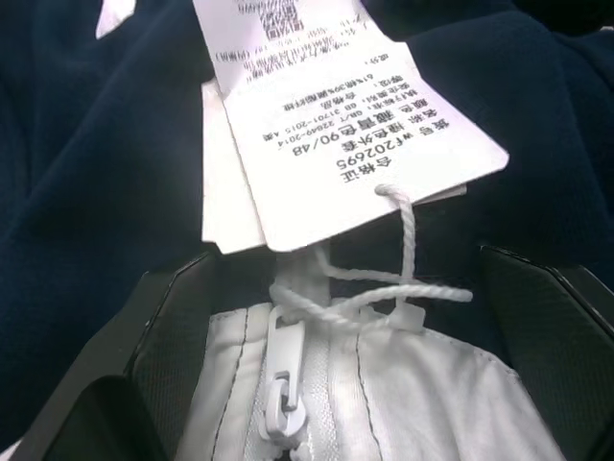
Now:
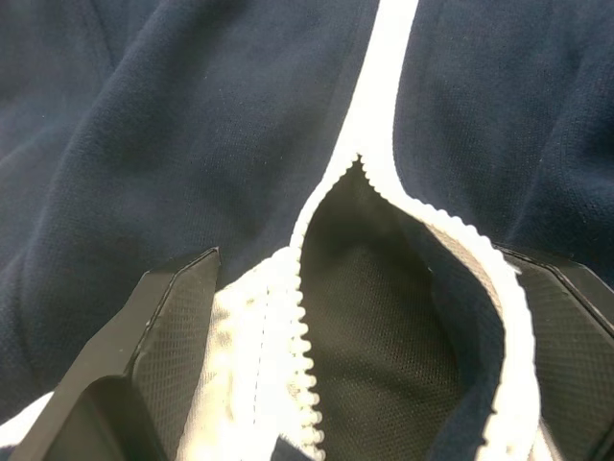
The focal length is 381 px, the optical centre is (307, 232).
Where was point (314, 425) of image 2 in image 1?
out of view
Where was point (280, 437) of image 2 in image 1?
out of view
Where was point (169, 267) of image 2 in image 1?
on the gripper
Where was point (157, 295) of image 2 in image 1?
on the gripper
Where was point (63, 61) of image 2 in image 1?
out of view
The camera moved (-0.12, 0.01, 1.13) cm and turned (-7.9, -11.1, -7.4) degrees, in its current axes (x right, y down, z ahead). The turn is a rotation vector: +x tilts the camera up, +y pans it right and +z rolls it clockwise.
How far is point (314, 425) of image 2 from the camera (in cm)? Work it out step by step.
In image 1: out of view, so can't triangulate
Estimated depth ≈ 7.5 cm
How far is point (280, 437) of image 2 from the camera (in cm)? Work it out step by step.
In image 1: out of view, so can't triangulate
Estimated depth ≈ 6.9 cm
